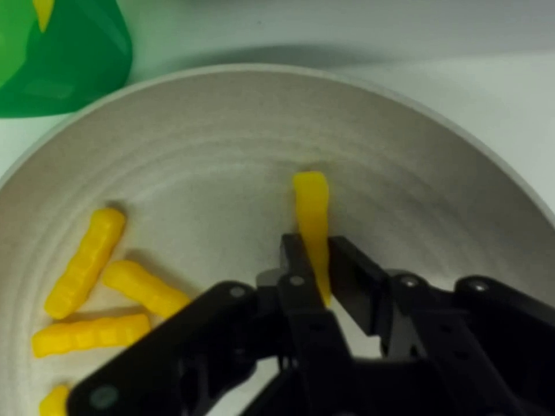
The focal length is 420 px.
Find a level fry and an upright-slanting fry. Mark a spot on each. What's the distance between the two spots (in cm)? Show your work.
Level fry: pixel (91, 335), depth: about 18.2 cm
Upright-slanting fry: pixel (85, 263), depth: about 17.9 cm
Difference across the image: about 3.2 cm
Depth difference = 18.2 - 17.9 = 0.3 cm
Straight-line distance = sqrt(difference across the image^2 + depth difference^2) = sqrt(3.2^2 + 0.3^2) = 3.2 cm
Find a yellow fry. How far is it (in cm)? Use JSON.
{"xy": [311, 199], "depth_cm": 16.9}
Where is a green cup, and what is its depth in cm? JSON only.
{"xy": [91, 75], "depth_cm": 14.8}
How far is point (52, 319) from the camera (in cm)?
19.2
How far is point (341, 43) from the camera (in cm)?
17.4
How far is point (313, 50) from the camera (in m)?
0.176
